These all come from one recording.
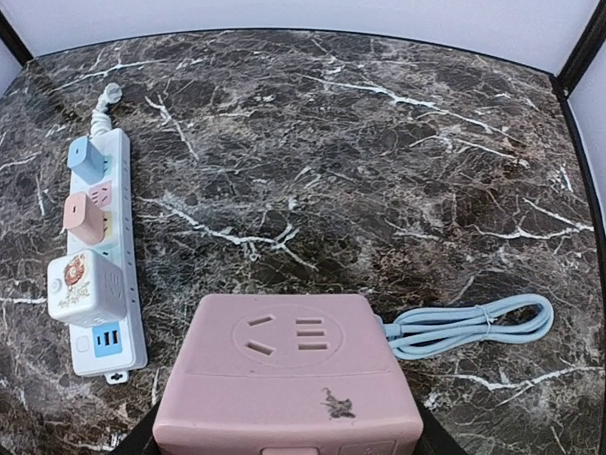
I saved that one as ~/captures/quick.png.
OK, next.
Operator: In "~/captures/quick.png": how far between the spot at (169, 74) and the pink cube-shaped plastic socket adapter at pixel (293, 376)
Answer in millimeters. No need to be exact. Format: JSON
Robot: {"estimate_mm": 528}
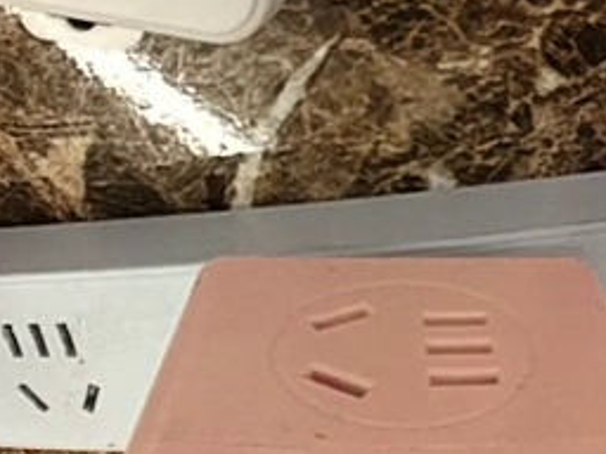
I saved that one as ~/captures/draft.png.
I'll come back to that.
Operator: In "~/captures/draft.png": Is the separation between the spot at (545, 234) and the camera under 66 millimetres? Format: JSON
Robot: {"estimate": false}
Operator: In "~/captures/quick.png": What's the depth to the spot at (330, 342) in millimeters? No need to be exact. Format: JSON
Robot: {"estimate_mm": 88}
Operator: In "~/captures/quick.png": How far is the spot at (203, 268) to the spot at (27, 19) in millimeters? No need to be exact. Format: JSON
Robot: {"estimate_mm": 748}
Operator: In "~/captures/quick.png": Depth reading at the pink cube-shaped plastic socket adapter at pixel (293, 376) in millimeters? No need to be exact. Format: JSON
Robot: {"estimate_mm": 74}
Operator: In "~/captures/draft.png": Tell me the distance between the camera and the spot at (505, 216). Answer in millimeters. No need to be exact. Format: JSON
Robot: {"estimate_mm": 139}
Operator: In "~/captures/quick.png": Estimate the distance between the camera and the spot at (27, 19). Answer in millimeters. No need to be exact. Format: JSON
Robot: {"estimate_mm": 499}
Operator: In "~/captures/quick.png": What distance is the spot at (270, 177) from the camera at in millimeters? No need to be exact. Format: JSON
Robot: {"estimate_mm": 382}
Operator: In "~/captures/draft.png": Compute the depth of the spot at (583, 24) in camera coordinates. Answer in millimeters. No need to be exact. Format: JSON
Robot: {"estimate_mm": 141}
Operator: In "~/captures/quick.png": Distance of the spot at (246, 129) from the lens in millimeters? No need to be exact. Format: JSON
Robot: {"estimate_mm": 414}
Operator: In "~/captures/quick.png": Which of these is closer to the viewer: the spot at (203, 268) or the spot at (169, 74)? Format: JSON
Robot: {"estimate": "spot at (203, 268)"}
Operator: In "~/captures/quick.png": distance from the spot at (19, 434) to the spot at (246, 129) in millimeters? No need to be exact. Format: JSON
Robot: {"estimate_mm": 484}
